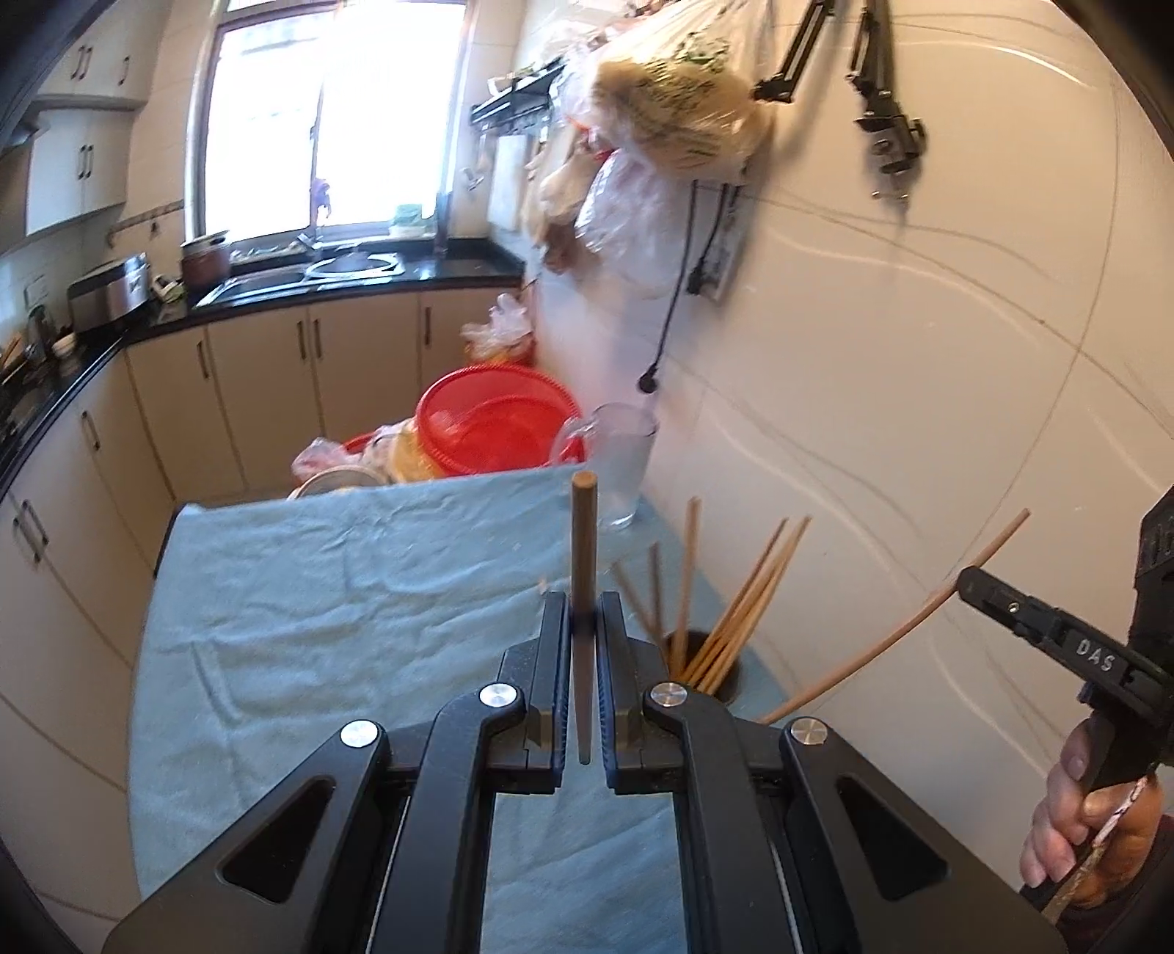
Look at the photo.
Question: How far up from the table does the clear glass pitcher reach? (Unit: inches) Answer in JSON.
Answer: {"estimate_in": 5.7}

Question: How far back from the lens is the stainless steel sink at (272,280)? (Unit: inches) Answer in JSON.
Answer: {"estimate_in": 47.1}

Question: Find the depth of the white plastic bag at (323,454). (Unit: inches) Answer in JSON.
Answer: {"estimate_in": 34.0}

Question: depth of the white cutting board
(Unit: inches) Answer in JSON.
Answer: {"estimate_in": 52.6}

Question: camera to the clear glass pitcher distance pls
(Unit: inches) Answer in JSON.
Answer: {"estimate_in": 20.8}

